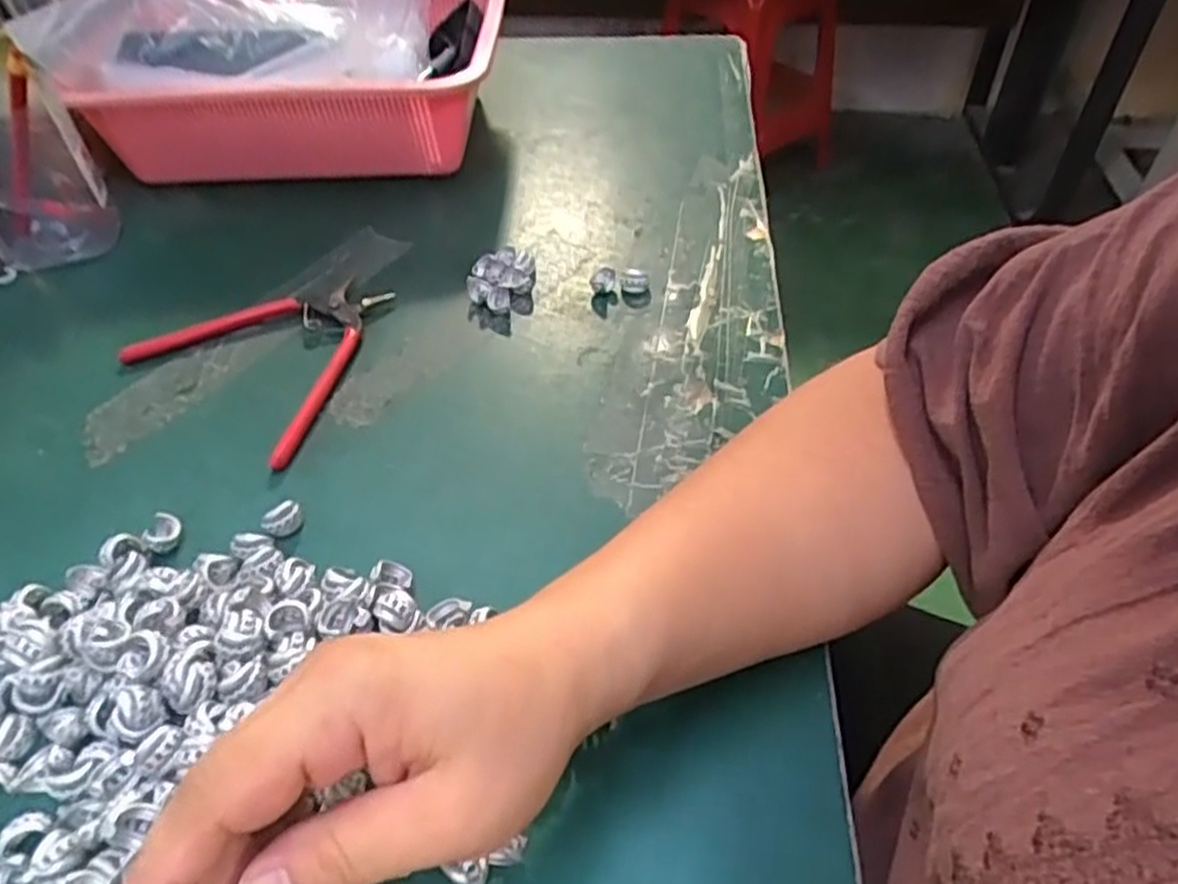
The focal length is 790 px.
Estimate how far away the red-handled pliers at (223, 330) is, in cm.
44.8
